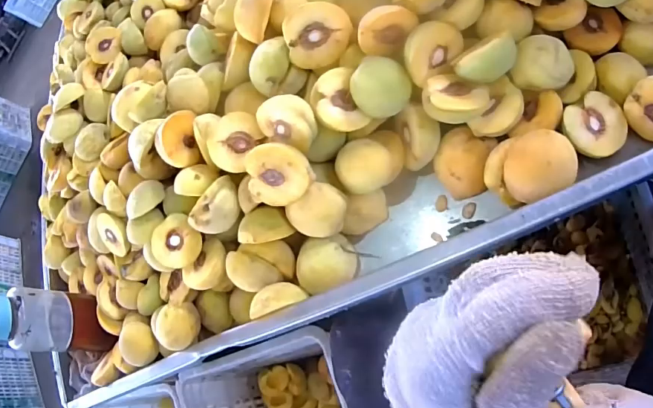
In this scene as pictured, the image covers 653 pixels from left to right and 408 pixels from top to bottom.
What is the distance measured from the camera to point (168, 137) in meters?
0.516

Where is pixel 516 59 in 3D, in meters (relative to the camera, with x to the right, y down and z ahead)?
(0.180, -0.145, 0.405)

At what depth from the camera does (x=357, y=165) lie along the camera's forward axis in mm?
470

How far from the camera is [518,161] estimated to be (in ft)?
1.321

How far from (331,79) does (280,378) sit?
2.115 feet

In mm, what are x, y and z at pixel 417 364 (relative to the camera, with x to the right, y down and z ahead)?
(39, 72, 192)

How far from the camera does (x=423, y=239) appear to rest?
48.0 centimetres

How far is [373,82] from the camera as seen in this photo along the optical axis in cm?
43.4

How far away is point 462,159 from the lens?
0.446 meters

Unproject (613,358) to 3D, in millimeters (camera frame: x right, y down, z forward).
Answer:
(467, 257, 617)

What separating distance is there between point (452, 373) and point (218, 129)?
1.323 ft

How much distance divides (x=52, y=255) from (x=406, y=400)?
0.798 meters

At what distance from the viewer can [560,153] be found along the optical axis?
385 mm

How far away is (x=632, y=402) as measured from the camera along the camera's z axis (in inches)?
6.81

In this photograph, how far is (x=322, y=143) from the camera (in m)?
0.499
